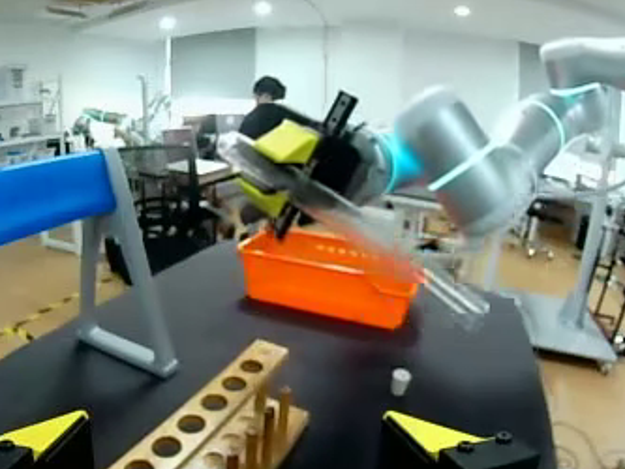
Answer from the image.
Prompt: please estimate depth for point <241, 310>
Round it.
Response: 0.6 metres

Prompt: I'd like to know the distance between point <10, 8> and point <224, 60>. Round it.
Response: 3.3 metres

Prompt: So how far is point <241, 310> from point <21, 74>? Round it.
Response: 4.8 metres

